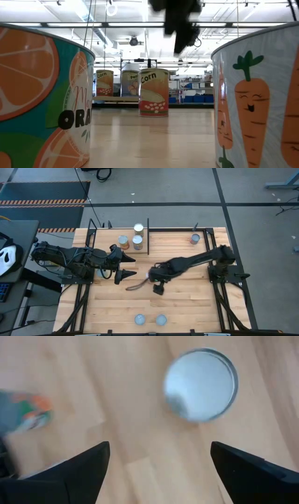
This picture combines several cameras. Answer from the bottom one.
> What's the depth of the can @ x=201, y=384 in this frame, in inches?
I'd say 5.6 inches.
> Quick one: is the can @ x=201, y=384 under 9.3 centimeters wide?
Yes
